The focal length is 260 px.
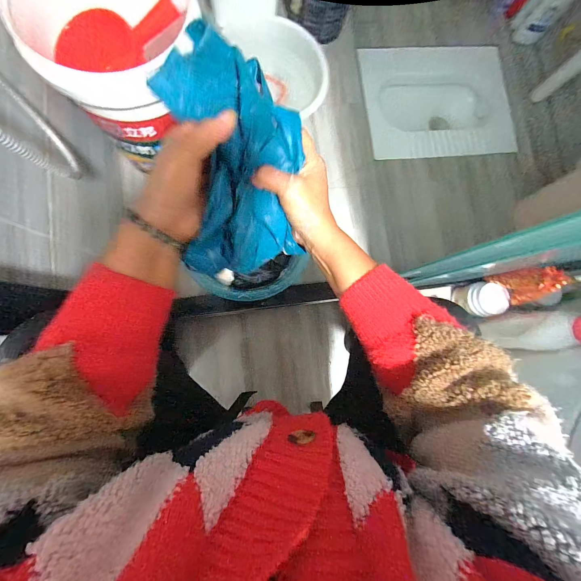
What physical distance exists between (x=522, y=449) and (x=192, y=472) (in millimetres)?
229

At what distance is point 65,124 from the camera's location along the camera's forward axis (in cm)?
58.3

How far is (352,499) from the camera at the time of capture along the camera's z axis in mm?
185

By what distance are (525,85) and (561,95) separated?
145 millimetres

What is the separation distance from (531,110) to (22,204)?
1.622 meters

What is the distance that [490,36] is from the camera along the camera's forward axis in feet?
3.333

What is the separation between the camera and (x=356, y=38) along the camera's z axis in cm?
93.8

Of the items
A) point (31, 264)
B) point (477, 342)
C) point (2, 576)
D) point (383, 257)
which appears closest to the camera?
point (2, 576)

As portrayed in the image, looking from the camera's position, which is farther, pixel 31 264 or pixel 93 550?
pixel 31 264

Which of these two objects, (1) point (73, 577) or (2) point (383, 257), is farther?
(2) point (383, 257)

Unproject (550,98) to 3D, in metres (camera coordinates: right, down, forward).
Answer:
(0.965, -0.713, 0.971)

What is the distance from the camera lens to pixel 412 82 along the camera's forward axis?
1018 millimetres

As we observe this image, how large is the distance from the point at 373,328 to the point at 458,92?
121.3cm

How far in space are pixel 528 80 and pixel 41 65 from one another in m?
1.518

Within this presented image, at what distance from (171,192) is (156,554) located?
242 millimetres

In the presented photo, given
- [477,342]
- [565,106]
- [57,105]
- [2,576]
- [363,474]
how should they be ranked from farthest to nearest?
[565,106], [57,105], [477,342], [363,474], [2,576]

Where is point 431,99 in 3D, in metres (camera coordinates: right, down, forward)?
(0.563, -0.764, 1.045)

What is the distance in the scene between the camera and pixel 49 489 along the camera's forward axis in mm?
172

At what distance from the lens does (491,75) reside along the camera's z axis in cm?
98.2

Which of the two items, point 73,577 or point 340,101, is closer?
point 73,577

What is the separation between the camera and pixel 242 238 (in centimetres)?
28.8

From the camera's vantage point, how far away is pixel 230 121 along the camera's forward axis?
0.218 m

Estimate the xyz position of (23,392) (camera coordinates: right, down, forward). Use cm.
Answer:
(-19.9, 7.6, 19.4)
